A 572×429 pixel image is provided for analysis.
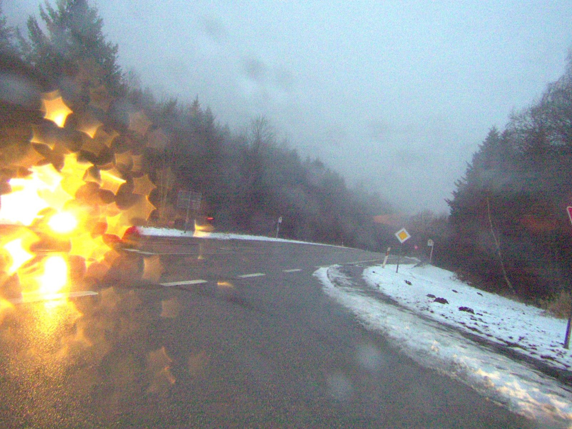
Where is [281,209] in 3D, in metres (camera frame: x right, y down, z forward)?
(-0.88, -0.87, 66.64)

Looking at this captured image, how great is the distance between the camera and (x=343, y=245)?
69.2 meters

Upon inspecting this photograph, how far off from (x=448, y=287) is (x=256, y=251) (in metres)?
9.87

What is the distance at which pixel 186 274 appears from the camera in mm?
9009

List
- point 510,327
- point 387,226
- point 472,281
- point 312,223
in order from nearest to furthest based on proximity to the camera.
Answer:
1. point 510,327
2. point 387,226
3. point 472,281
4. point 312,223

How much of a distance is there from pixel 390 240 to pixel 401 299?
9.20 m

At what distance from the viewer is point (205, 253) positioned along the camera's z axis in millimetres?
14627

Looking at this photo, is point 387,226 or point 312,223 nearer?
point 387,226

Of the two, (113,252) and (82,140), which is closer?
(113,252)

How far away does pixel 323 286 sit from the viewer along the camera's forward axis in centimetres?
1052

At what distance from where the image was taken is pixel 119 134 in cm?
3567

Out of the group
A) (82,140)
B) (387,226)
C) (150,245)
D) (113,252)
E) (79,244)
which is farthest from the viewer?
(82,140)

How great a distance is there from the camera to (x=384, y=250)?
18174 mm

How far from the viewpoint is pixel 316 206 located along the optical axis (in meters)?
71.5

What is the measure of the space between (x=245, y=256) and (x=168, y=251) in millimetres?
3526

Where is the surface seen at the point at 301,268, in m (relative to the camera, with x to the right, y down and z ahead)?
(0.64, 2.11, 14.30)

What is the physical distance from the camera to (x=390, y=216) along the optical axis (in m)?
18.2

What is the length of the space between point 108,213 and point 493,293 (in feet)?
65.6

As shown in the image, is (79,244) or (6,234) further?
(6,234)

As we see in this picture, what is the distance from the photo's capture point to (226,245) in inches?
836

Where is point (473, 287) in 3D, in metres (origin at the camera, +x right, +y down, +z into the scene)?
(10.55, 4.01, 20.12)

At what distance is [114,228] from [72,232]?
4.81 feet

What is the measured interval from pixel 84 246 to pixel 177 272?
411 cm
